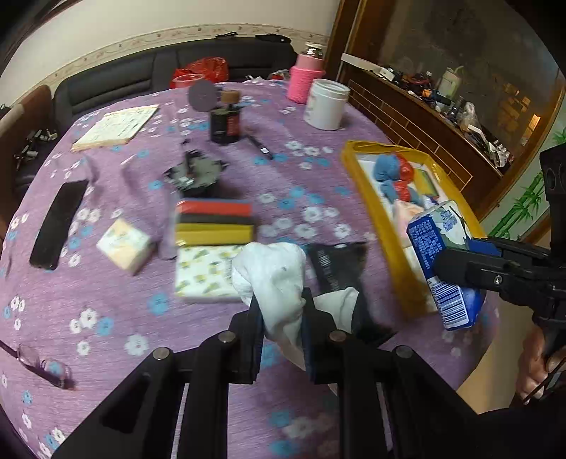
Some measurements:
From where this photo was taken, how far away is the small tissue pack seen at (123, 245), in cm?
The depth is 19.5 cm.
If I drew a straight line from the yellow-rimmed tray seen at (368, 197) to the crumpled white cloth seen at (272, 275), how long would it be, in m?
That's roughly 0.255 m.
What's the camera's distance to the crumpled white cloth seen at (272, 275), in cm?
10.1 cm, roughly.
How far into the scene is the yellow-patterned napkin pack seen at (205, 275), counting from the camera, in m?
Maybe 0.192 m.
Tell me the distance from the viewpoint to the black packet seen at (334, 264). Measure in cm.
I'd say 21.5 cm.
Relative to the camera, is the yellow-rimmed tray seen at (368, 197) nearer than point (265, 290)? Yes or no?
No
